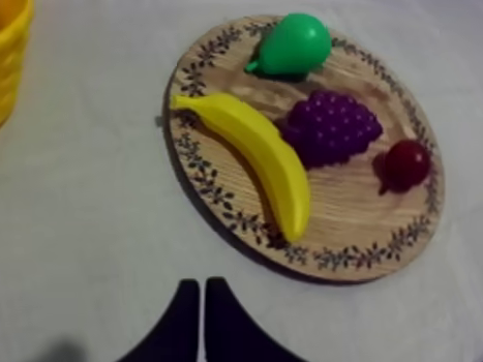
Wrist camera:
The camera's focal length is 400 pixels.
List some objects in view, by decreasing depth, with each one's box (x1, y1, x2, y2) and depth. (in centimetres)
1. green toy pear: [245, 13, 332, 76]; 37.5 cm
2. red toy cherry: [383, 140, 431, 191]; 36.0 cm
3. round wooden plate: [168, 16, 444, 282]; 35.3 cm
4. purple toy grapes: [279, 90, 383, 169]; 34.1 cm
5. yellow toy banana: [171, 93, 310, 242]; 32.7 cm

